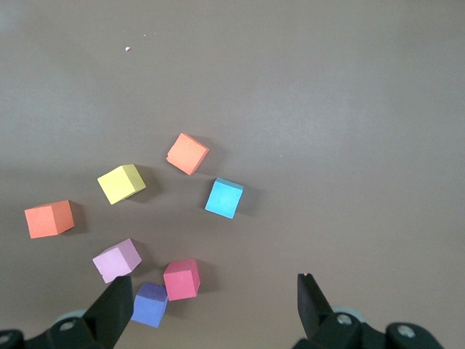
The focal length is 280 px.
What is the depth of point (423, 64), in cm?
56.7
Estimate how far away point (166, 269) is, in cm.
64.0
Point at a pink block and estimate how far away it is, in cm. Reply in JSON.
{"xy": [118, 259], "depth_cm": 58.1}
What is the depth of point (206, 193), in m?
0.618
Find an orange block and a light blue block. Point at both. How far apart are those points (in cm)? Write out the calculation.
Orange block: at (187, 153), depth ≈ 55.1 cm
Light blue block: at (225, 195), depth ≈ 55.7 cm
Offset in the image plane ≈ 11.2 cm
Depth offset = 55.7 - 55.1 = 0.6 cm
Distance = √(offset in the image plane² + depth offset²) = √(11.2² + 0.6²) = 11.2 cm
